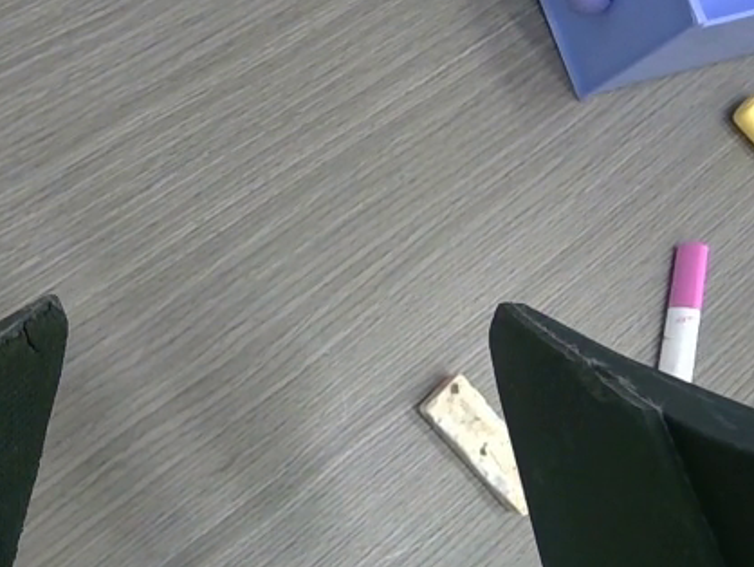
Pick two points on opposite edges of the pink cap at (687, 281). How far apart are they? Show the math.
Physical size ≈ 2.9 cm
Opposite edges: (684, 308), (693, 243)
Size in the image = √((693 − 684)² + (308 − 243)²) = 66 px
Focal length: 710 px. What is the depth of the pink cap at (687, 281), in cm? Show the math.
Depth = focal length × physical size ÷ size in the image = 710 × 2.9 ÷ 66 = 31.2 cm
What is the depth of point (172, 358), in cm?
26.2
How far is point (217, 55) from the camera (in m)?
0.30
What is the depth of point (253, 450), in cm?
25.9
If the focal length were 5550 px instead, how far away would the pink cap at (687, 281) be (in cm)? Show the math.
Depth = focal length × physical size ÷ size in the image = 5550 × 2.9 ÷ 66 = 243.9 cm
